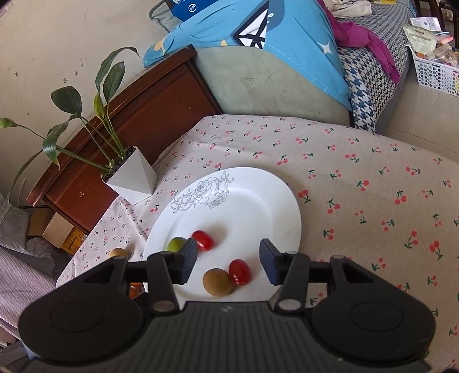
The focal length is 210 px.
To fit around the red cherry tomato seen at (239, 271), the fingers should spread 1.8 cm.
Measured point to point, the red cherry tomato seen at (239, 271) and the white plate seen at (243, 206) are 8.8 cm apart.
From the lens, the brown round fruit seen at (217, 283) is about 17.6 cm away.
